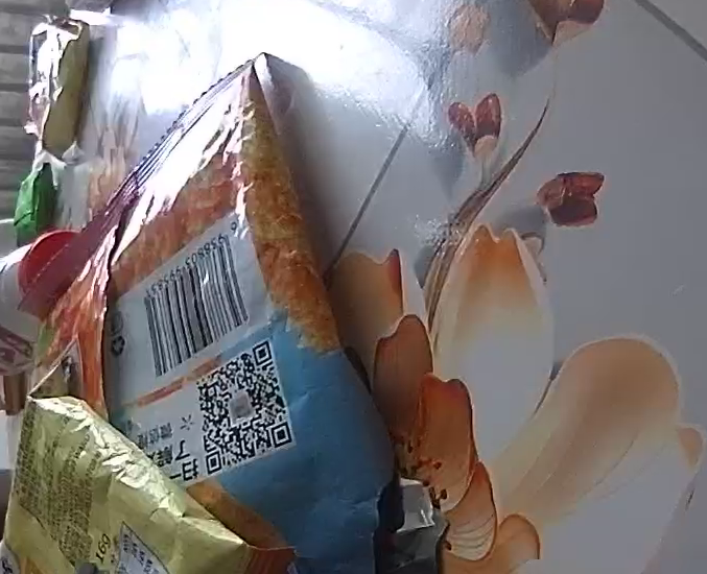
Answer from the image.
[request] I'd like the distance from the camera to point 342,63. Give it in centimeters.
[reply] 14.9
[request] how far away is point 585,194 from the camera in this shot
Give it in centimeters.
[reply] 9.3
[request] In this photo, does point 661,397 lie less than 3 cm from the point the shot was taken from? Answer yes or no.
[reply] no
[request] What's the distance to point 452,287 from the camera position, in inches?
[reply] 4.6
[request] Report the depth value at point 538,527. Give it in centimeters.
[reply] 9.4
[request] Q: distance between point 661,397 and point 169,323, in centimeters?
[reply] 10.8
